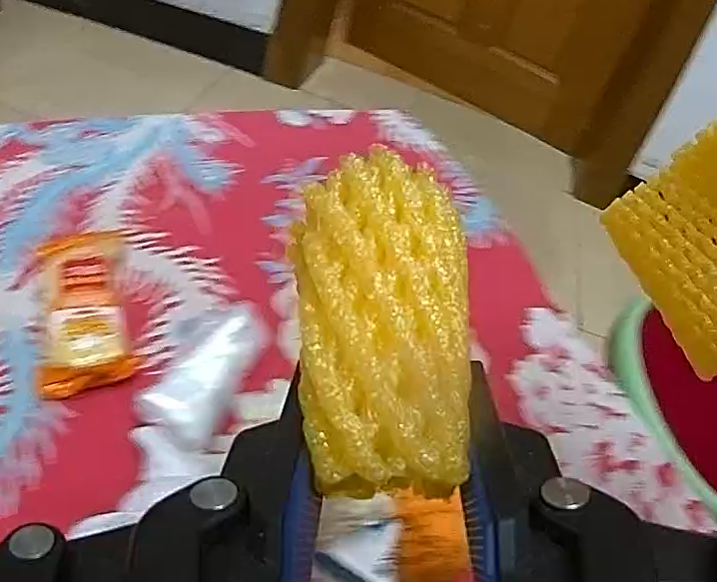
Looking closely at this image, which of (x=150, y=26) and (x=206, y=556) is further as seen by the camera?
(x=150, y=26)

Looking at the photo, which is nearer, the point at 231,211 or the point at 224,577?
the point at 224,577

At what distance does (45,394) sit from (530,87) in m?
1.633

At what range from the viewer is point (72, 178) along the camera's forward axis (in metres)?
0.364

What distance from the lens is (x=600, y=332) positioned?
4.001 ft

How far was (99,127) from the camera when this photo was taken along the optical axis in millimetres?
405

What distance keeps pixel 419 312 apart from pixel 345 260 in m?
0.017

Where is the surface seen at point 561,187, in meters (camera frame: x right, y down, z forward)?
(0.542, -0.272, 1.565)

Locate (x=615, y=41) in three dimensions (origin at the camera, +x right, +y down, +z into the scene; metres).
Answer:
(0.681, -0.653, 1.434)

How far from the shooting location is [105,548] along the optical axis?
72mm

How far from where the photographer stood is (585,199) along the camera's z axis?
154.8 cm

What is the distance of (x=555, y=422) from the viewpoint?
32.9 cm

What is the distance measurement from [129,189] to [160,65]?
1.300 meters

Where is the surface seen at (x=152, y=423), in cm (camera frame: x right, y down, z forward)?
(-8.9, 5.9, 25.3)

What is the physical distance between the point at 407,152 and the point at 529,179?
115.9 cm

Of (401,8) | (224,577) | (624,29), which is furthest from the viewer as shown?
(401,8)

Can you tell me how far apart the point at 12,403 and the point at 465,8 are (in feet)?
5.403

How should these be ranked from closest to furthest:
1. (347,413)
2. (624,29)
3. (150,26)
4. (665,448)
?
(347,413), (665,448), (624,29), (150,26)

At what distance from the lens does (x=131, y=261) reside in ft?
1.095

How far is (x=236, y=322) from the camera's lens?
0.285m

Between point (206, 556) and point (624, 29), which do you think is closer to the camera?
point (206, 556)

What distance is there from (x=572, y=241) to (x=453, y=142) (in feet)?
1.357

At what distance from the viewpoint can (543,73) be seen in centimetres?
159.3
